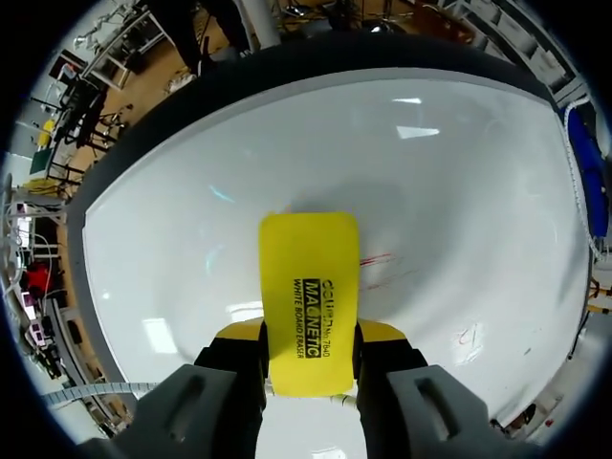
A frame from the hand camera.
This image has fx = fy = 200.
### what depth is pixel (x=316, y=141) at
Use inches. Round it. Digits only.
5

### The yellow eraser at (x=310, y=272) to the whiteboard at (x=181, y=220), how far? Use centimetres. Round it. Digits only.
11

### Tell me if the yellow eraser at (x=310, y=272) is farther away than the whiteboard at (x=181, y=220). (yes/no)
no

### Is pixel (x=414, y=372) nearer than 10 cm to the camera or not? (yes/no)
yes

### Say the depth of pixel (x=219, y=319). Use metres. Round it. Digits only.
0.13

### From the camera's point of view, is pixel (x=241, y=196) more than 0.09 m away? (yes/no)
yes

